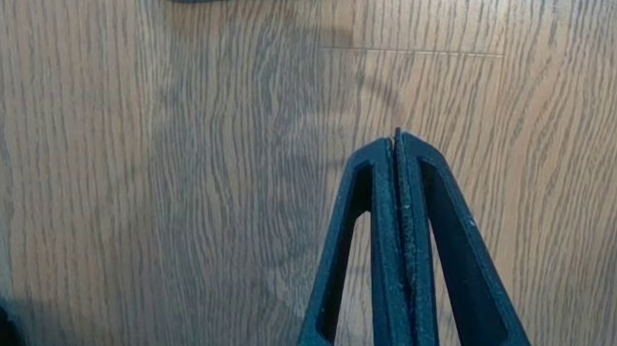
<question>Please compare the spot at column 599, row 135 and the spot at column 288, row 292 and say which is nearer to the camera.</question>
<answer>spot at column 599, row 135</answer>
<question>How far is the spot at column 593, row 312 from where the picture was taken in metres? Number only.</question>
<answer>0.47</answer>
<question>Find the distance between the spot at column 316, row 138 and the spot at column 16, row 59. Give it in metres. Number only.</question>
<answer>0.22</answer>
<question>At what distance from the camera does the spot at column 233, row 115 appear in metres? Number only.</question>
<answer>0.45</answer>
<question>What is the direct line distance between the spot at column 288, row 292 and the spot at column 599, row 135 in metres? Number only.</question>
<answer>0.26</answer>
<question>Estimate depth: the spot at column 580, row 264. Give it in metres. Number only.</question>
<answer>0.46</answer>
